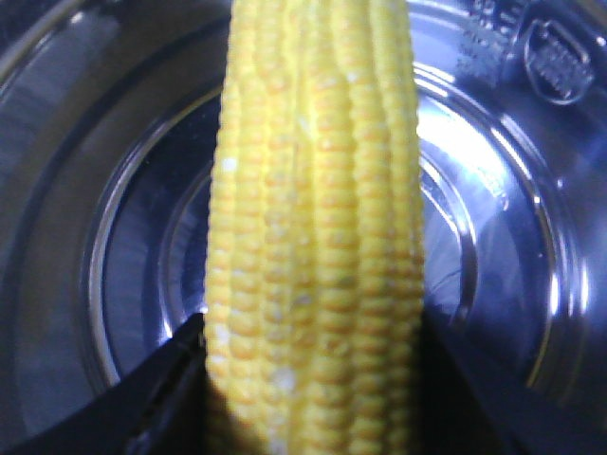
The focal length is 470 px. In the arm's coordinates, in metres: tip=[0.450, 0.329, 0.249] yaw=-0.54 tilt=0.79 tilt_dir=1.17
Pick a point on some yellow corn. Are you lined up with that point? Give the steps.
Yellow corn: at (315, 263)
Going straight down, the gripper lands at: (312, 344)
Error right in the picture ≈ 0.007 m
Error up in the picture ≈ 0.008 m
Picture right, in the arm's axes = (cos(yaw), sin(yaw)) = (cos(-0.54), sin(-0.54)) = (0.858, -0.514)
Picture up, in the arm's axes = (-sin(yaw), cos(yaw)) = (0.514, 0.858)
Move = error right × picture right + error up × picture up = 0.007 × (0.858, -0.514) + 0.008 × (0.514, 0.858) = (0.010, 0.003) m
Goal = tip + move = (0.450, 0.329) + (0.010, 0.003) = (0.460, 0.332) m
Length of the move = √(0.010² + 0.003²) = 0.010 m
Lined up (within 0.02 m)? 0.010 < 0.02, so yes
